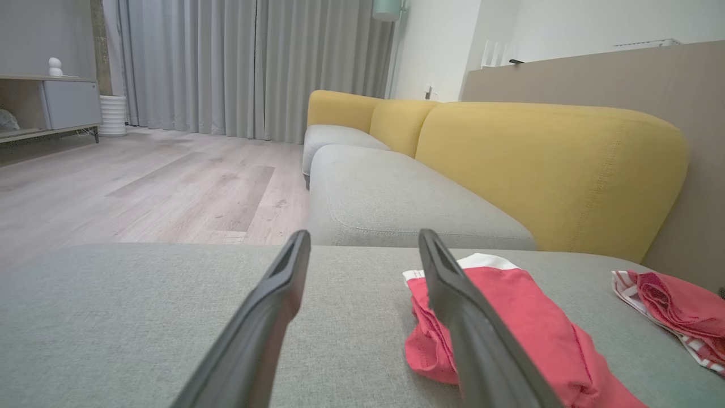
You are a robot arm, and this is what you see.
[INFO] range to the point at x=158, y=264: 0.32 metres
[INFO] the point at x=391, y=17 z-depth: 2.79 metres
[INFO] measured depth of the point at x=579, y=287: 0.38 metres
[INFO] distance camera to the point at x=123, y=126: 2.50 metres
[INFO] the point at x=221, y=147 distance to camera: 2.67 metres
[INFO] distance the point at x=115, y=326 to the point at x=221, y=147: 2.81 metres
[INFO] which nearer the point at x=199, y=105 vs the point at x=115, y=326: the point at x=115, y=326
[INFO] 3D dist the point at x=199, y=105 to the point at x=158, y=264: 3.51 metres
